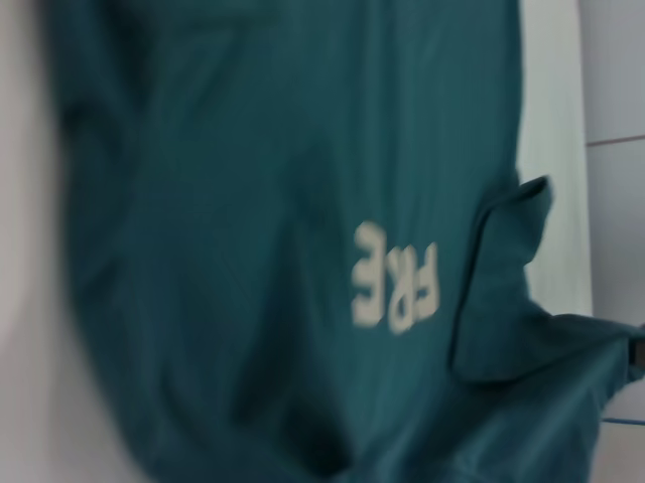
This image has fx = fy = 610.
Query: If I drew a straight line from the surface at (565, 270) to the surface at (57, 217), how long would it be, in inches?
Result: 25.8 in.
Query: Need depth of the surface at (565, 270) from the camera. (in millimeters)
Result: 729 mm.
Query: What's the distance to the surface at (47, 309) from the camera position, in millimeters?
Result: 190 mm.
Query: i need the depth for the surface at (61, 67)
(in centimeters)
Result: 19.3 cm.
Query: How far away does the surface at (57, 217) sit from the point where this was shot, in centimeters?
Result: 19.3 cm.
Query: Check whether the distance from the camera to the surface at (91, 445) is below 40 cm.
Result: Yes.
